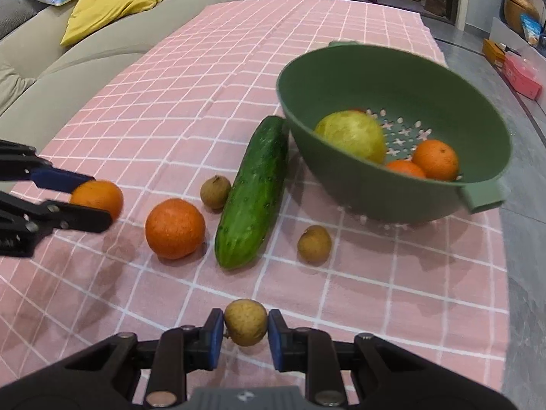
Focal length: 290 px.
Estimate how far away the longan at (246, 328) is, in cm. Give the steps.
True span ~ 2.3 cm
Edges: (246, 298), (246, 346)
Span in pixels = 346 - 298 = 48 px
Depth = focal length * true span / span in pixels = 290 * 2.3 / 48 = 13.9 cm
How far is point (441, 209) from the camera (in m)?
0.153
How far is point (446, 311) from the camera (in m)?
0.170
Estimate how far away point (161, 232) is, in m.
0.200
